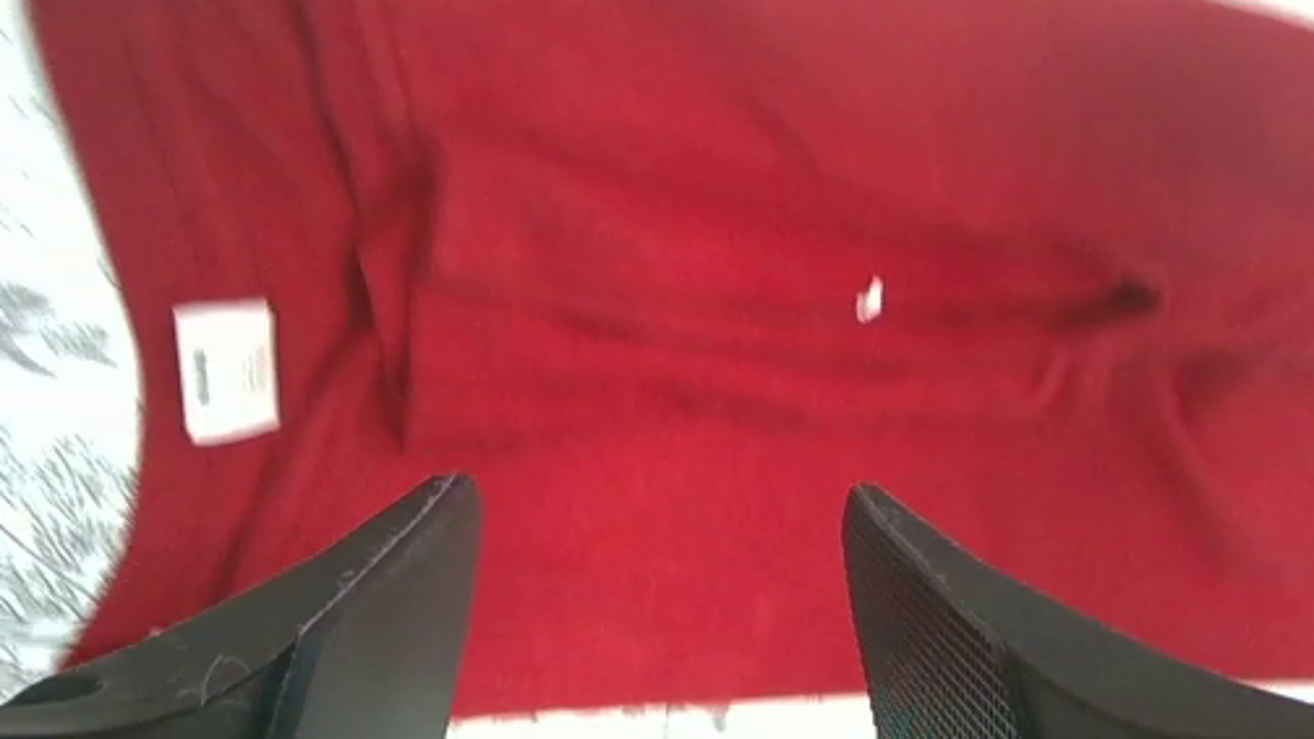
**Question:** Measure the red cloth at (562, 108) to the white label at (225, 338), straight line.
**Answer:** Around 8.6 centimeters.

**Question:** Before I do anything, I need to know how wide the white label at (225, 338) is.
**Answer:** Around 1.9 centimeters.

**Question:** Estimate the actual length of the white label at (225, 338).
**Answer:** Around 2.8 centimeters.

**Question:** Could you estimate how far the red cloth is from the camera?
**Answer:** Around 22.1 centimeters.

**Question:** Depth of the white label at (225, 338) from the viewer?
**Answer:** Around 21.1 centimeters.

